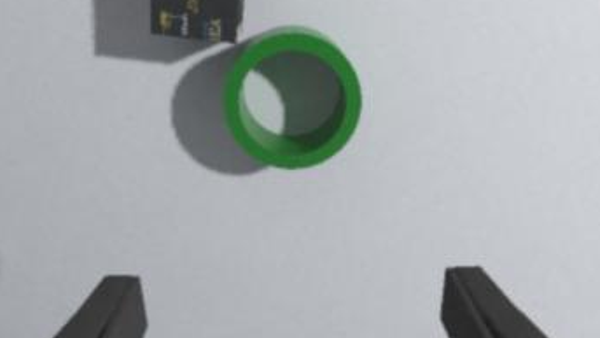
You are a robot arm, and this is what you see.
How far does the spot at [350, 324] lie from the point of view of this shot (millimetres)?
roughly 494 millimetres
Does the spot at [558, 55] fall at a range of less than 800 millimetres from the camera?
yes
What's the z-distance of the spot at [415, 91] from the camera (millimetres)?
roughly 413 millimetres
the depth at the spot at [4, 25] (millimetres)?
roughly 384 millimetres
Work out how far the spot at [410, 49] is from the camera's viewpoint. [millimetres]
roughly 401 millimetres
